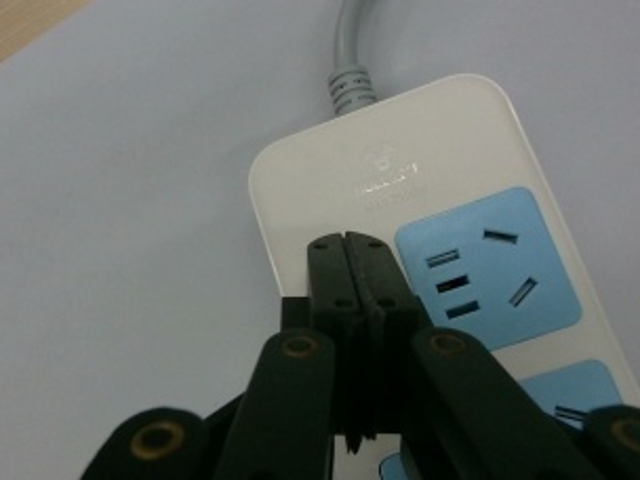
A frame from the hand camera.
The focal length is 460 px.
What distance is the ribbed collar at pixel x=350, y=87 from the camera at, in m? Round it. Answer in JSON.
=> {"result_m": 0.13}
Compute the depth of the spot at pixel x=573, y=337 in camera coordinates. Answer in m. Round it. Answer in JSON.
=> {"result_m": 0.10}
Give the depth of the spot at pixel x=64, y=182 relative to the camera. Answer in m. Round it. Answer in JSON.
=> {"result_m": 0.16}
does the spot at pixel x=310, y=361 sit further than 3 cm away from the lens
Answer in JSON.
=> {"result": true}
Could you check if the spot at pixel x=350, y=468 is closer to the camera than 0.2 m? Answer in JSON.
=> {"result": true}
